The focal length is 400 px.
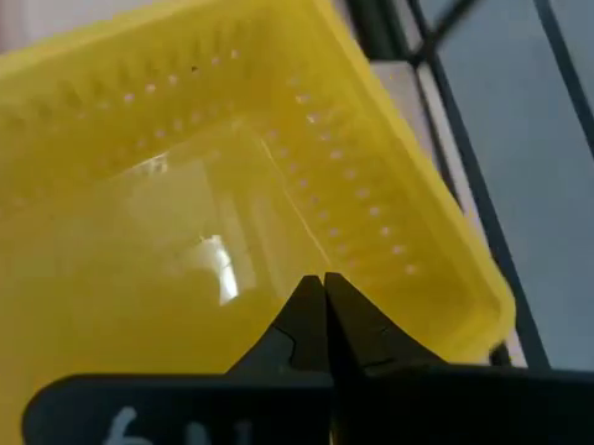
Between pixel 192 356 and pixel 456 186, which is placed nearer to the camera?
pixel 192 356

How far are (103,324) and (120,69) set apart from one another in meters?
0.11

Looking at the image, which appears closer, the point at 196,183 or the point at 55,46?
the point at 55,46

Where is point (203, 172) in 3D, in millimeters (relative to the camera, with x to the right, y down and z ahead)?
(-47, -25, 199)

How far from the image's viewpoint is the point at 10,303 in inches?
6.56

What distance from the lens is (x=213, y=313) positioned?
187 mm

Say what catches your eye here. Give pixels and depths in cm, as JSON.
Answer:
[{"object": "inner floor", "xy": [245, 267], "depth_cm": 19.5}, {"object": "yellow basket", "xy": [123, 247], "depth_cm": 18.3}]

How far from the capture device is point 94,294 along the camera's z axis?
0.18 metres

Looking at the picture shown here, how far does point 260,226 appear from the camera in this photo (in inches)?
7.90

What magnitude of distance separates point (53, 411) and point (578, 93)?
1.69 metres

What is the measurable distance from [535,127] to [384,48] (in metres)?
1.28

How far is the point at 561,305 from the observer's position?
1169 mm

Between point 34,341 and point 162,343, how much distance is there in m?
0.05

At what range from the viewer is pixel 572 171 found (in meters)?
1.31

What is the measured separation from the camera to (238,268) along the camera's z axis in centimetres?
19.4

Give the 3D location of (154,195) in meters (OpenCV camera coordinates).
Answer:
(-0.069, -0.013, 0.191)

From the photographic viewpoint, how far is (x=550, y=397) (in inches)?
1.41

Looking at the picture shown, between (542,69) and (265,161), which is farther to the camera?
(542,69)
